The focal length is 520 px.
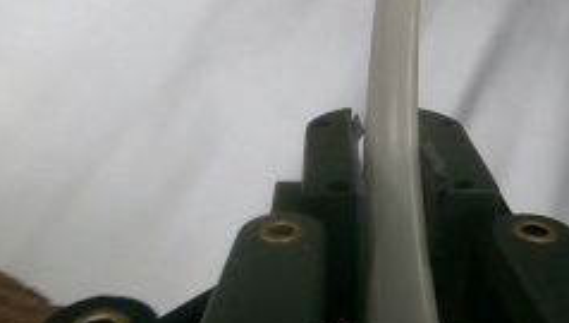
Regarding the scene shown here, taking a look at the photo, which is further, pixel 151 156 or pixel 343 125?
pixel 151 156

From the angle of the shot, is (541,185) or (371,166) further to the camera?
(541,185)

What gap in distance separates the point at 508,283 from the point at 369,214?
27 mm

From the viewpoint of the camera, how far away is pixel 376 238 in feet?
0.278

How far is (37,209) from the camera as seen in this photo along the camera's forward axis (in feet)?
0.959

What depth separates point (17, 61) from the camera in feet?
1.106

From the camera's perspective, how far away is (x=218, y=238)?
28.6 centimetres

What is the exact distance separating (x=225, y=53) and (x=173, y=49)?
0.033 metres

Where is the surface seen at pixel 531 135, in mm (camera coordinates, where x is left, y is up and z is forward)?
(-158, 17, 317)

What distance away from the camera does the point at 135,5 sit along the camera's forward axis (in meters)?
0.359

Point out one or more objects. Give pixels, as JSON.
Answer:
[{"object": "hanger", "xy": [398, 216]}]

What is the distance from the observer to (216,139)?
1.030 ft

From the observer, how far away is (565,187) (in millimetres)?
300

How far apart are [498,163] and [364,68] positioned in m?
0.105

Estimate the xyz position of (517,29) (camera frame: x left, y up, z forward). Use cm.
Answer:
(-16.5, 9.3, 35.6)

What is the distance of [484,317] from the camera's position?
0.259 ft

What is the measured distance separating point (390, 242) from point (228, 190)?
8.70 inches

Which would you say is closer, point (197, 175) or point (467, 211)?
point (467, 211)
